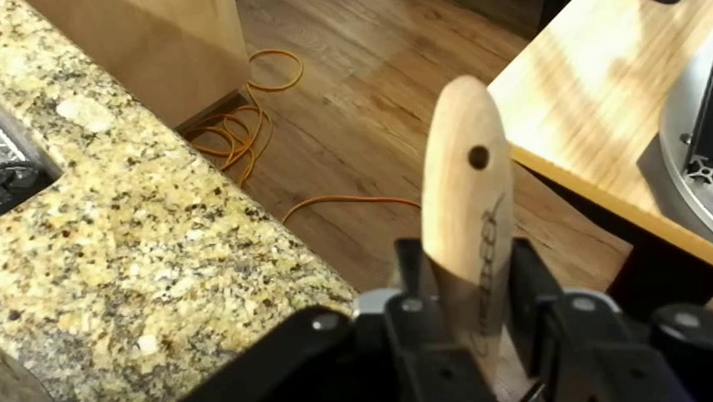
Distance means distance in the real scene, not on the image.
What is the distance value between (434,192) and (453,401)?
0.227 feet

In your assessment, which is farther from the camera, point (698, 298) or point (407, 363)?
point (698, 298)

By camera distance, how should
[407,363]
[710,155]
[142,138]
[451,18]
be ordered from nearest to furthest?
1. [407,363]
2. [710,155]
3. [142,138]
4. [451,18]

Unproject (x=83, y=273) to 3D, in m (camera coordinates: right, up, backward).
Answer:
(-0.205, -0.055, -0.457)

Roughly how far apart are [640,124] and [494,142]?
15.19 inches

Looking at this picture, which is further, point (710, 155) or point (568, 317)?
point (710, 155)

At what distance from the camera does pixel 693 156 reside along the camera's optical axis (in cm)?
41.8

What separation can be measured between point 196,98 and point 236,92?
0.188 m

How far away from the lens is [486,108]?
0.148m

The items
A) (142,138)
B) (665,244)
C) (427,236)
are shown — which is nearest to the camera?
(427,236)

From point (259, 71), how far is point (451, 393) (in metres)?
1.861

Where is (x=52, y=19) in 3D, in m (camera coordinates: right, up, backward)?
(-0.594, 0.353, -1.208)

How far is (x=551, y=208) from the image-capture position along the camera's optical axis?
5.005ft

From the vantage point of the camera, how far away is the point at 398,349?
0.112 meters

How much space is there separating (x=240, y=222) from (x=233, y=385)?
1.272 feet

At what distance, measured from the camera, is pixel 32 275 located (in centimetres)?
45.8

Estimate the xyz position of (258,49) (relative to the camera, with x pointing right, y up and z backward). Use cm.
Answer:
(-30.8, 47.4, -193.7)

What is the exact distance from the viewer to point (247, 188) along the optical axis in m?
1.604

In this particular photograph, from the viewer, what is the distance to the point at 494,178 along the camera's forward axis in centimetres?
14.6

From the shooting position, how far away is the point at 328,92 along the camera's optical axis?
180.6 cm

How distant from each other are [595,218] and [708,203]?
8.7 cm

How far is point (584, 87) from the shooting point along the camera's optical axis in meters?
0.506
